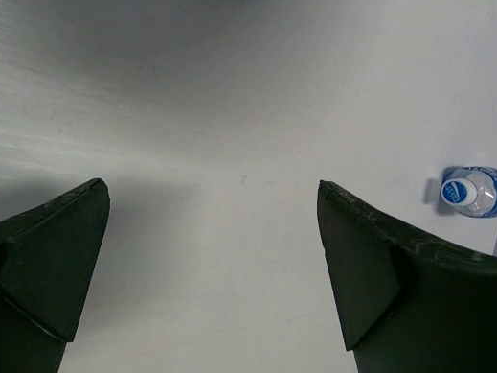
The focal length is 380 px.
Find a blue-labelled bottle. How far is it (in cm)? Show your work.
Location: (479, 191)
Edge pixels: (487, 167), (487, 217)
Size in the image = 217 − 167 = 50 px
True size ≈ 6.0 cm
Distance = focal length × true size ÷ size in the image = 380 × 6.0 ÷ 50 = 45.6 cm
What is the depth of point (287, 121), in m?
0.271
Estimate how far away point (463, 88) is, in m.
0.466
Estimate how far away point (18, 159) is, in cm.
16.5
